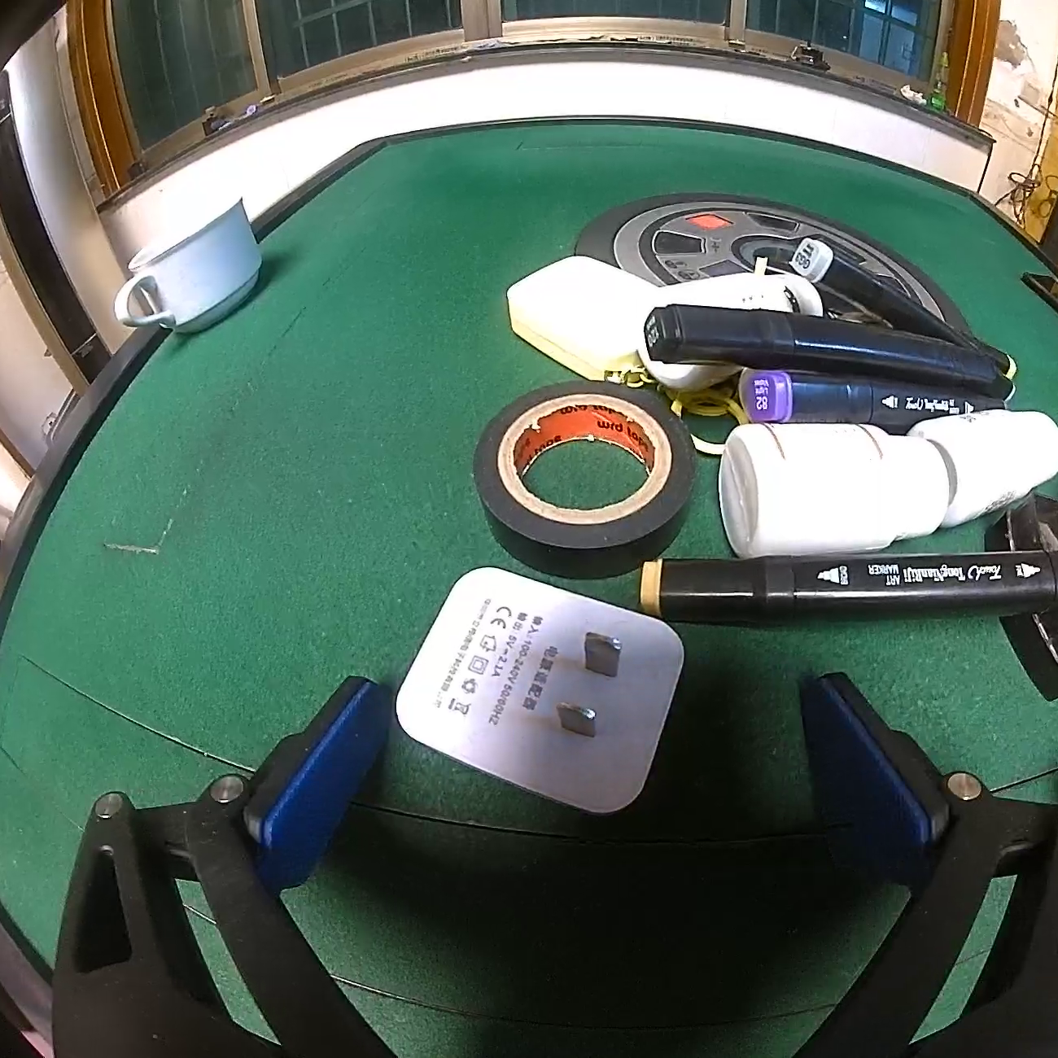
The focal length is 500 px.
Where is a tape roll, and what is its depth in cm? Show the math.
Pixel: (566, 541)
Opposite edges: (475, 480), (692, 480)
Span in pixels = 692 - 475 = 217 px
Actual span ≈ 5.9 cm
Distance = focal length * actual span / span in pixels = 500 * 5.9 / 217 = 13.6 cm
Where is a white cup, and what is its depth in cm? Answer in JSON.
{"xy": [213, 266], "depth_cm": 19.3}
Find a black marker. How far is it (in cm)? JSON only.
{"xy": [770, 395], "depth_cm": 11.9}
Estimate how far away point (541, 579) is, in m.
0.135
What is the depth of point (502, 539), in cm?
13.7
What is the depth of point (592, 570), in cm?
13.0
